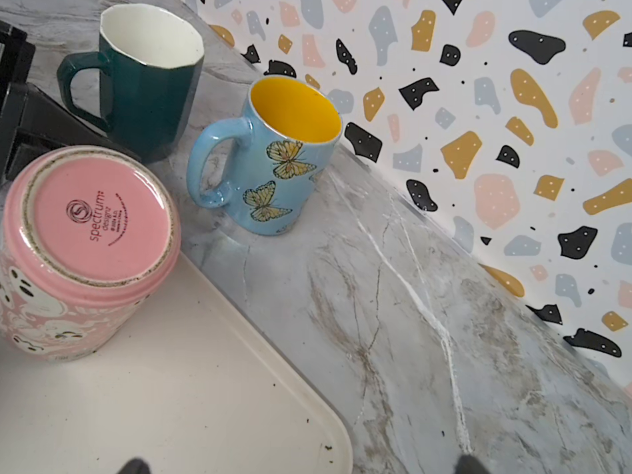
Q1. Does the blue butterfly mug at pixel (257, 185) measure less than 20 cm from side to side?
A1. Yes.

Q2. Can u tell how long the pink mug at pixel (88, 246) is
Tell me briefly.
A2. That's around 13.1 cm.

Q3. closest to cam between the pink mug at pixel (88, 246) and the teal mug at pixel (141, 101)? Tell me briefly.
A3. Pretty sure it's the pink mug.

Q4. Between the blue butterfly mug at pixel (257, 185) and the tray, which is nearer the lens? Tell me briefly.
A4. The nearer one is the tray.

